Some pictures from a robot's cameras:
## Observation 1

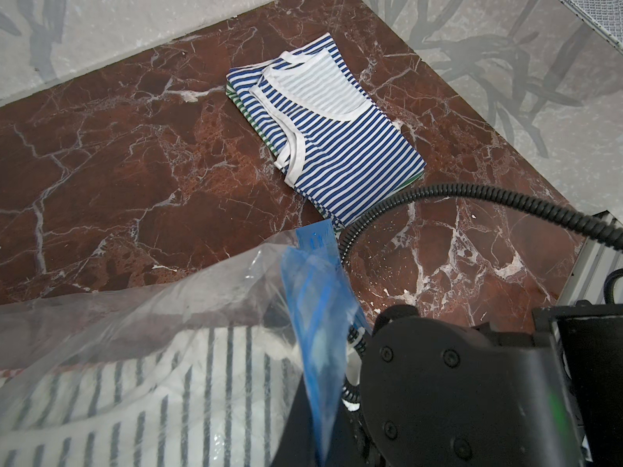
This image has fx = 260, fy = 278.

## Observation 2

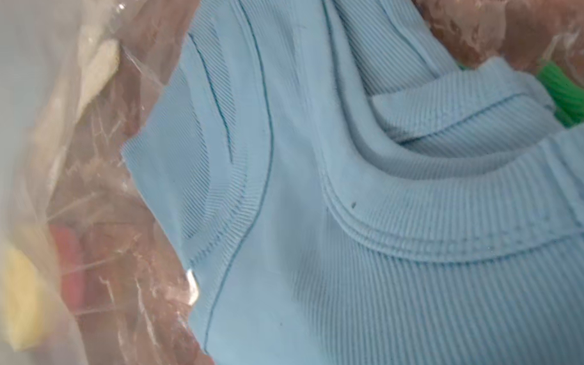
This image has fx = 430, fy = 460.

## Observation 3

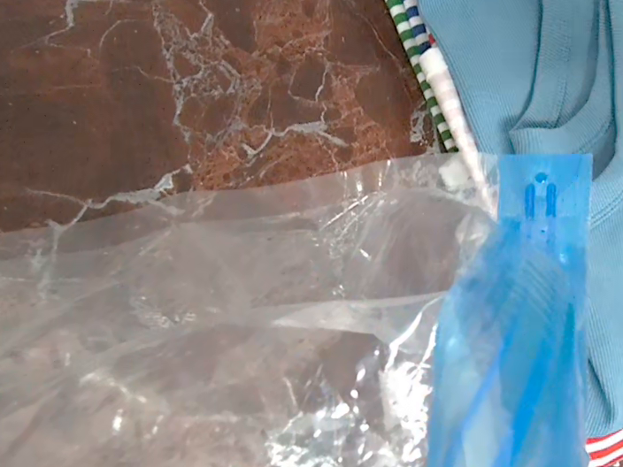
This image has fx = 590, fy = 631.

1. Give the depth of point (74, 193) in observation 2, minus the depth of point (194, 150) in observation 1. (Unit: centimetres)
8.8
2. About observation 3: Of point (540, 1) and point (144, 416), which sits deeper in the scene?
point (540, 1)
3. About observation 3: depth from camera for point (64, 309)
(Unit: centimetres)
27.3
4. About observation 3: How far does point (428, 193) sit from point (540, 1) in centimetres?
12.1
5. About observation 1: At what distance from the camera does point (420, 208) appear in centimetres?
41.6
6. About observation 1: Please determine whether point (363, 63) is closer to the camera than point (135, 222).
no
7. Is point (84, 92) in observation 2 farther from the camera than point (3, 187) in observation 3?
yes
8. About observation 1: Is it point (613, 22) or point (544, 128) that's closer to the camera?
point (613, 22)
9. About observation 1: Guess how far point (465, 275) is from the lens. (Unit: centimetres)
39.4
